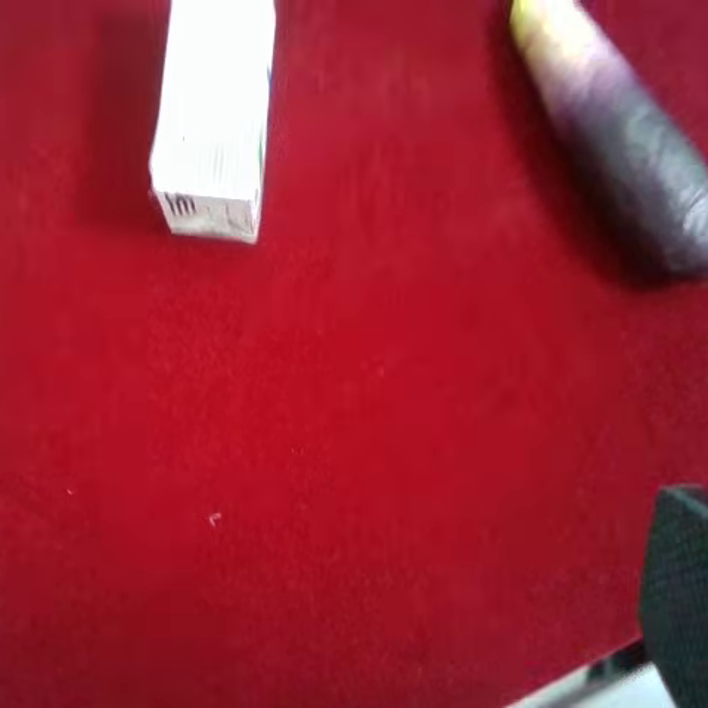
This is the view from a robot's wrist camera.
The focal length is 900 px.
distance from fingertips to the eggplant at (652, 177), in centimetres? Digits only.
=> 32.9
